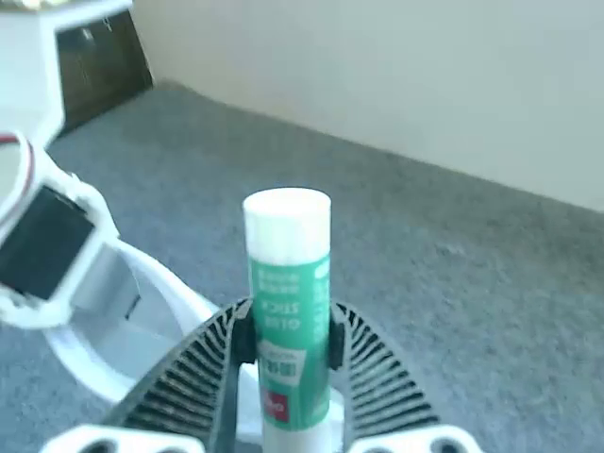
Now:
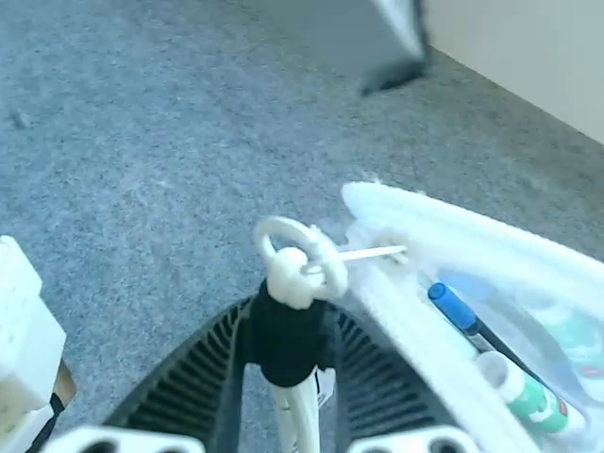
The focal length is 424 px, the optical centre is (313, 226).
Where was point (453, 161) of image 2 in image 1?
[375, 251]
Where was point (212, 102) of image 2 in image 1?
hidden
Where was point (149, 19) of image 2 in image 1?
hidden
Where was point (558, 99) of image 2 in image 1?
[449, 155]
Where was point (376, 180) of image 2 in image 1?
hidden
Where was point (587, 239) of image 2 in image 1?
[513, 289]
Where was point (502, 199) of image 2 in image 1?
[428, 276]
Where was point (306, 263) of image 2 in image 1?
moved
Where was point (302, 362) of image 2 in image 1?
on the gripper
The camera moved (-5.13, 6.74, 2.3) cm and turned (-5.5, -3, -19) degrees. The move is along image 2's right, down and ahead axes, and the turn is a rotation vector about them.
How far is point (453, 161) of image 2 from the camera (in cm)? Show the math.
Same point in image 1: (375, 251)
Lens distortion: small
With the camera's turn undone = (375, 251) rotated by (5.5, 3, 19) degrees = (392, 234)
Disparity in y = 234 - 161 = 73 px
Pixels from centre = 234 - 226 = 8 px
Depth = (focal length * move down - pixels from centre * move ahead) / disparity = (424 * 6.74 - 8 * 2.3) / 73 = (2857.76 - 18.4) / 73 = 2839.36 / 73 = 38.9 cm
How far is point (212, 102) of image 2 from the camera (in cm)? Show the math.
Same point in image 1: hidden, so can't triangulate
Estimated depth: about 40.1 cm
